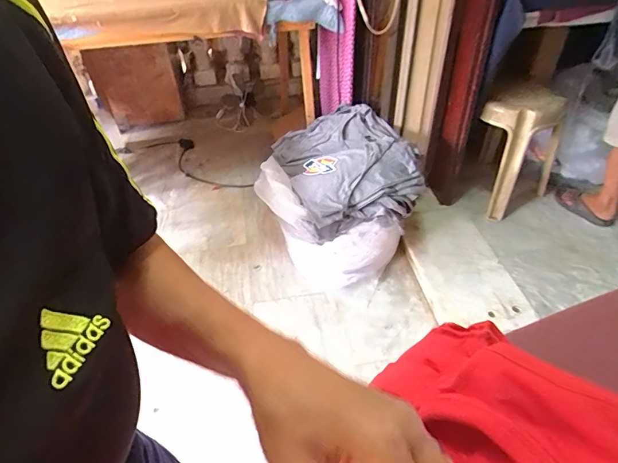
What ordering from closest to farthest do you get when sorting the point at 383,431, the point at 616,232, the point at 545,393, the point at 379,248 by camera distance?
1. the point at 383,431
2. the point at 545,393
3. the point at 379,248
4. the point at 616,232

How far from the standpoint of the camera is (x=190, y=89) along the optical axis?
251.4cm

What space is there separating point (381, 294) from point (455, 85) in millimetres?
740

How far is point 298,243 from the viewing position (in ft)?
5.170

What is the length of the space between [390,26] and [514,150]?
724 mm

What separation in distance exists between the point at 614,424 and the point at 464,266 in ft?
4.486

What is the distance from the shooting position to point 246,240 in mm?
1745

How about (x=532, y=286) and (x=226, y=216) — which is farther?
(x=226, y=216)

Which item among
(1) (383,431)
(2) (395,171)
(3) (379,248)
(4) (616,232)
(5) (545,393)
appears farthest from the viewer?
(4) (616,232)

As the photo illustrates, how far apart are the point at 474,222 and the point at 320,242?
706 millimetres

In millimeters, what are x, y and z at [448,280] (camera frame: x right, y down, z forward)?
(495, 175, 1488)

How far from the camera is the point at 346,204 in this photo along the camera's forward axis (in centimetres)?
128.2

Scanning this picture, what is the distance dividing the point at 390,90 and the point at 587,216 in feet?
3.357

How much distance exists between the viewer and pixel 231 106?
2.393 metres

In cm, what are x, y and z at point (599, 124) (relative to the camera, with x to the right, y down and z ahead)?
(107.3, -39.7, 154.4)

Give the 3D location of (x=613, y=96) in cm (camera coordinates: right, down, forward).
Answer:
(128.8, -57.2, 176.9)

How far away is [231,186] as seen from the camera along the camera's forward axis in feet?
6.424

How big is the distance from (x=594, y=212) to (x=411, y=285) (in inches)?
32.69

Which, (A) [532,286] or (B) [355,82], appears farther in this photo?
(B) [355,82]

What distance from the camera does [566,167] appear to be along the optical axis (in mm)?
1841

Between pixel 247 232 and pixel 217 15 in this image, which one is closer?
pixel 217 15

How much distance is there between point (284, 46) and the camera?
87.17 inches

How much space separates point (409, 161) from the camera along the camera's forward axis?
4.332ft
